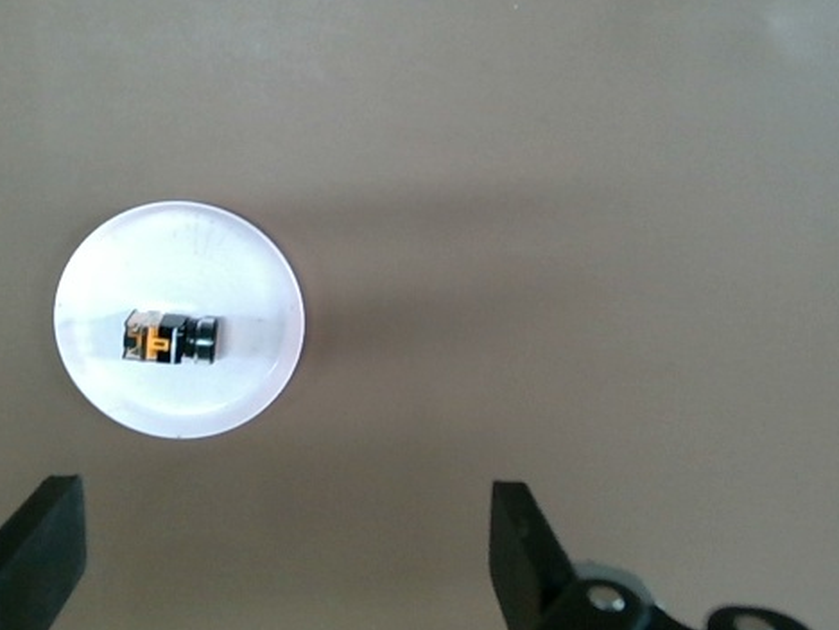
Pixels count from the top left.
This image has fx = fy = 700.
Where is the white plate @ 230,262 left-right relative to the gripper fingers, and how far?
I'd say 2.7 inches to the left.
Still short of the white plate @ 230,262 after the jaws advance 7 inches straight ahead? Yes or no?
Yes.
What distance is the orange switch @ 169,340 from the robot's fingertips?
14.0 inches from the fingertips.
